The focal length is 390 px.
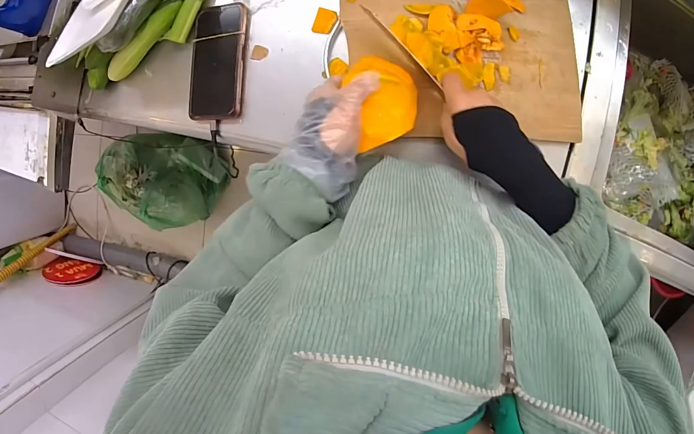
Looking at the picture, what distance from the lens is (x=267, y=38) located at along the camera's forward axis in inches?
18.65

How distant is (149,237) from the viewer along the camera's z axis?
1625 mm

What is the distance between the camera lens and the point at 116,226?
1541mm

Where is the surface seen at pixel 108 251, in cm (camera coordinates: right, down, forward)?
(-107.9, 13.8, 150.8)

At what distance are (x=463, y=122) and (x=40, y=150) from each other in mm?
659

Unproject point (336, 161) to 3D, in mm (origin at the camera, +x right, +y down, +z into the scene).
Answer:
(-10, -53, 366)

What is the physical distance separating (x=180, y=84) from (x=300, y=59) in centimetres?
17.8

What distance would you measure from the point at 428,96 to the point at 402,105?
0.210ft

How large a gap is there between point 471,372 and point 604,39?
50.2 centimetres

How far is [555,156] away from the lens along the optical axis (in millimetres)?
441

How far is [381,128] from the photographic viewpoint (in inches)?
15.20

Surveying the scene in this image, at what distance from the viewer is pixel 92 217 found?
1.580 m

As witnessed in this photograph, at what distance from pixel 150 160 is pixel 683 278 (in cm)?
152.3

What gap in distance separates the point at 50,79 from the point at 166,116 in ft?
0.727

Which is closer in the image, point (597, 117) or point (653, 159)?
point (597, 117)

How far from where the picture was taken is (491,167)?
1.197 ft

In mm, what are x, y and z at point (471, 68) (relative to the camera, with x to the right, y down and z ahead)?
(146, -176, 412)

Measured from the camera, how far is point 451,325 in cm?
19.9

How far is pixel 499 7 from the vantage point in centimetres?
37.6
